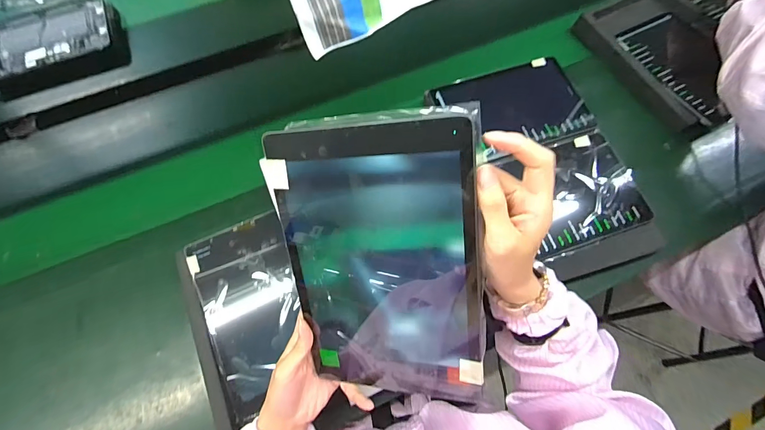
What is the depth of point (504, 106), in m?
0.629
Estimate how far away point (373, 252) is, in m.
0.292
